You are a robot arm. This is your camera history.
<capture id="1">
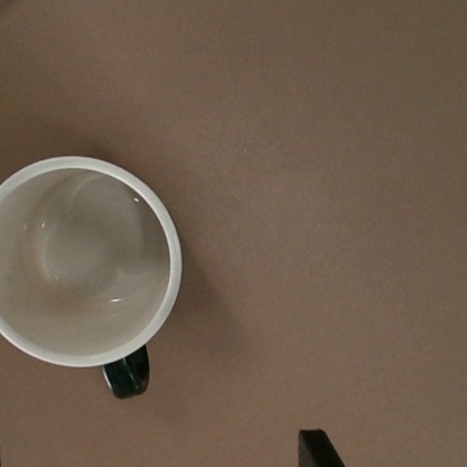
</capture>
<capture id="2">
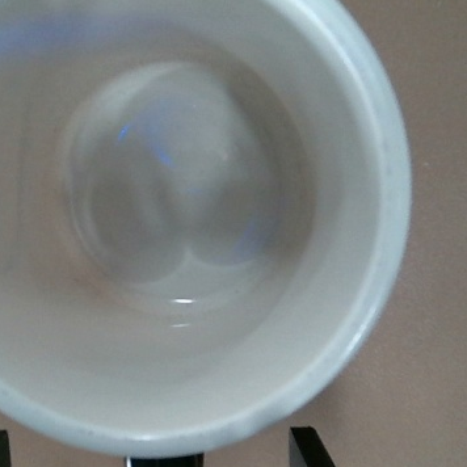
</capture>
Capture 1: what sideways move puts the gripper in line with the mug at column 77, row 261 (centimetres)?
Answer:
left: 5.3 cm
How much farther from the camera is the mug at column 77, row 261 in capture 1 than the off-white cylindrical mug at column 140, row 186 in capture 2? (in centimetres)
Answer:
13.9 cm
